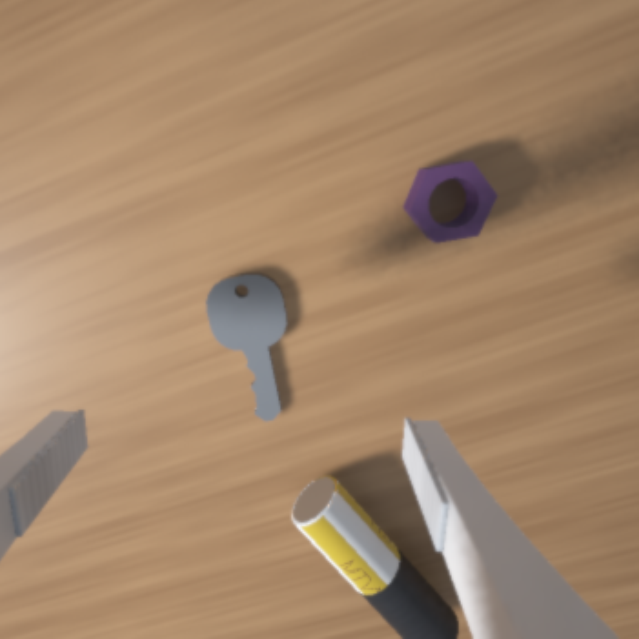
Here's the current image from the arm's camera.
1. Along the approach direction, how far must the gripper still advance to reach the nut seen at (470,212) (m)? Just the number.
0.041
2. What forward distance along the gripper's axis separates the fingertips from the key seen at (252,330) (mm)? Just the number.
45
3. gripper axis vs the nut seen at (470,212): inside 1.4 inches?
no
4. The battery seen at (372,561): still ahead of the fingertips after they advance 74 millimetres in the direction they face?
no
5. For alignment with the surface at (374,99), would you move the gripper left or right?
right
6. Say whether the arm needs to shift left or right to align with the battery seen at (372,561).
right
